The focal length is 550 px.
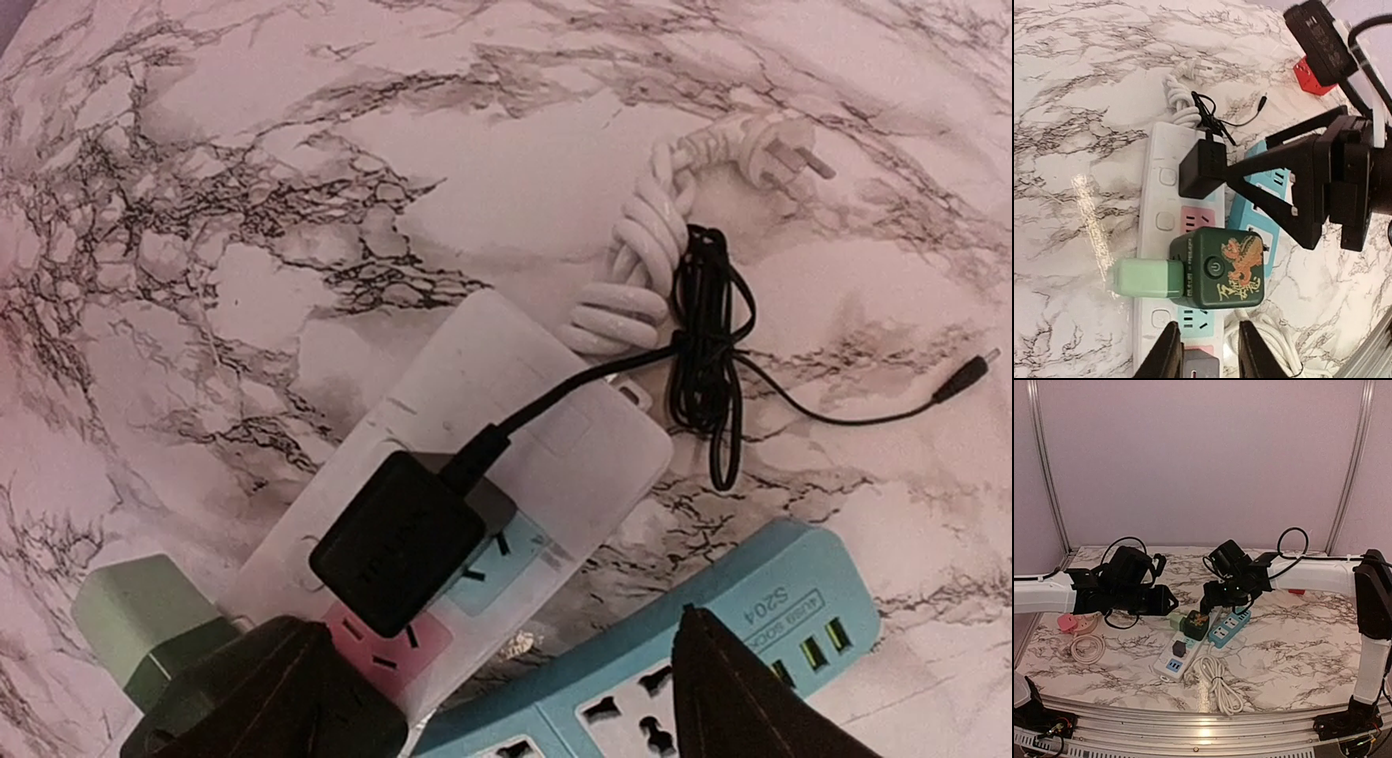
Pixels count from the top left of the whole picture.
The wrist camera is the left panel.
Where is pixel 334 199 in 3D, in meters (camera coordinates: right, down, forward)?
(-0.065, -0.072, 0.211)

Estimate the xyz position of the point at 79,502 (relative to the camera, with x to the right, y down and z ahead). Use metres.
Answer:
(-0.207, 0.064, 0.214)

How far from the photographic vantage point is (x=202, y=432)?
20.6cm

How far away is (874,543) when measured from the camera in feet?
0.520

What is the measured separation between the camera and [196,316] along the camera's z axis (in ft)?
0.704

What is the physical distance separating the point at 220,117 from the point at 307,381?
5.93 inches

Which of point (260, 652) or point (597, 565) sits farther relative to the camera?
point (597, 565)

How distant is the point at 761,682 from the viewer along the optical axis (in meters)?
0.067

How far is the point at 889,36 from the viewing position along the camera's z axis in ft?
0.596

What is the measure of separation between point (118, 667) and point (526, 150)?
0.750ft

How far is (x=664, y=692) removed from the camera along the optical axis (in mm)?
137

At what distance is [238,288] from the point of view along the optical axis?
0.212 meters

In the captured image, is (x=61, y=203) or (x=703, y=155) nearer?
(x=703, y=155)

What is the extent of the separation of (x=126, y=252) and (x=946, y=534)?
15.25 inches

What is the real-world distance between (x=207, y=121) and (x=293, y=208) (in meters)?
0.086

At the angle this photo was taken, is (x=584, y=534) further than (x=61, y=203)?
No

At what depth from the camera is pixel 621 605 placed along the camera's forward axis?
0.562ft
